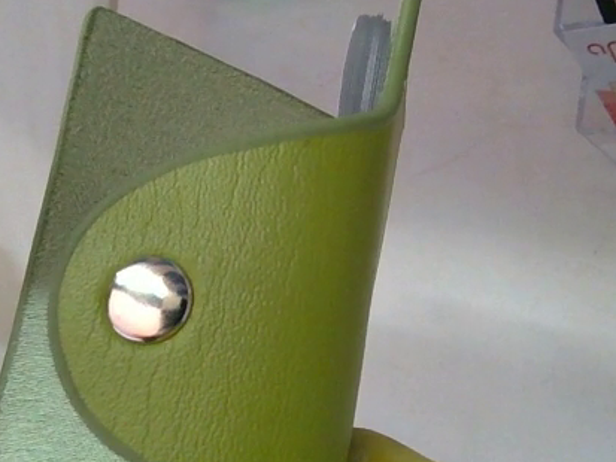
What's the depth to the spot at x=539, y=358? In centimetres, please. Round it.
22cm
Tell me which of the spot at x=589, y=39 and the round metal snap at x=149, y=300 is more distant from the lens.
the spot at x=589, y=39
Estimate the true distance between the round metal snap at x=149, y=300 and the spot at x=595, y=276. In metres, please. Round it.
0.18m
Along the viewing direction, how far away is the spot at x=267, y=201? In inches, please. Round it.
3in
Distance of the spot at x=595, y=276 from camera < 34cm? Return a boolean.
true
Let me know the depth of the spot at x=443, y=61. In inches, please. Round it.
11in
